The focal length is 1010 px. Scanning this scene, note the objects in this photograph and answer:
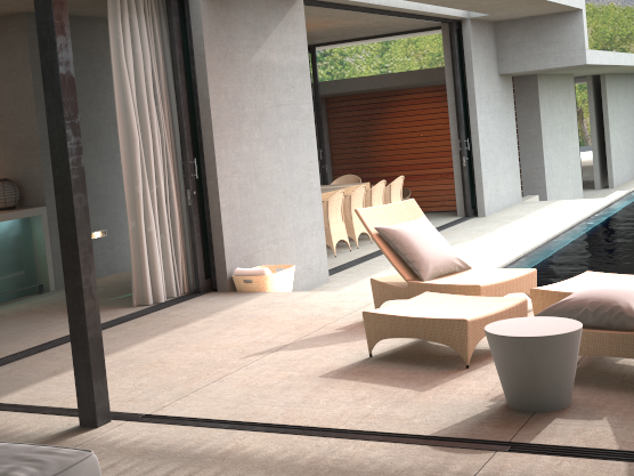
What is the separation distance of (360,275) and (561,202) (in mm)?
7471

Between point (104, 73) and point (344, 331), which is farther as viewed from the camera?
point (104, 73)

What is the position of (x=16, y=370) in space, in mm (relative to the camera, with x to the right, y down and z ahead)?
(-2101, 928, 6946)

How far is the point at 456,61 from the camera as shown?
16629 millimetres

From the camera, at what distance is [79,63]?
1099 centimetres

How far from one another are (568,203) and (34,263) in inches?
411

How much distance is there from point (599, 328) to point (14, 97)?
23.1ft

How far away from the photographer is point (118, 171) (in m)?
11.6

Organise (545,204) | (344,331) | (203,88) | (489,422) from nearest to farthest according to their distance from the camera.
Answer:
1. (489,422)
2. (344,331)
3. (203,88)
4. (545,204)

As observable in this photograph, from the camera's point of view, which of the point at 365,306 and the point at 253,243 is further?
the point at 253,243

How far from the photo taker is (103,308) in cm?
911

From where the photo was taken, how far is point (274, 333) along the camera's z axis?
748cm

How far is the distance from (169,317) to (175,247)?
1163mm

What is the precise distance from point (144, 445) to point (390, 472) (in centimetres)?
130

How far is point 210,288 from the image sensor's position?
31.7 feet

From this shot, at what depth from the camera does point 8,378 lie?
6.72 meters

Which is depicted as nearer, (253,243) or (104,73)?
(253,243)

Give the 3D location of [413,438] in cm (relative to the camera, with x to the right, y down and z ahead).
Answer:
(44, 92, 476)

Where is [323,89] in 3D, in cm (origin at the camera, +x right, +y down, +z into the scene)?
(12, -287, 1946)

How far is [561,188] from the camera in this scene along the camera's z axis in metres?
21.8

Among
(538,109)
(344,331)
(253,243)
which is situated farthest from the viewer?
(538,109)

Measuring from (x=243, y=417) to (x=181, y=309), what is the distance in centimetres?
353

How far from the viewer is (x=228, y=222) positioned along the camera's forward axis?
9.63m
